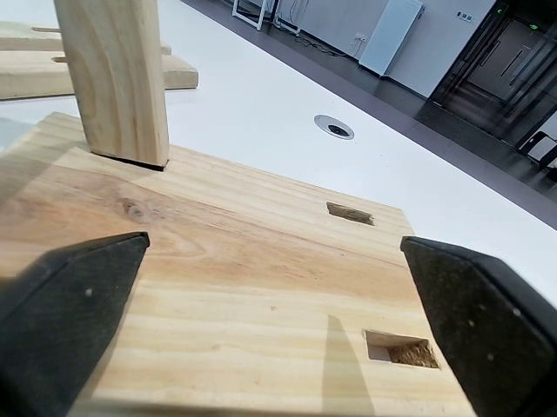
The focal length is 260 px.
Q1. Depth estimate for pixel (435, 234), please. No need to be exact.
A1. about 25 cm

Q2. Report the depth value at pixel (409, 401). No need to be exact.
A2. about 10 cm

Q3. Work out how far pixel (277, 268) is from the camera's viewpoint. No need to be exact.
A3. about 12 cm

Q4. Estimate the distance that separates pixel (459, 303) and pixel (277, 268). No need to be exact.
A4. about 7 cm

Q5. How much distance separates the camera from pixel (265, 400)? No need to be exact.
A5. about 8 cm

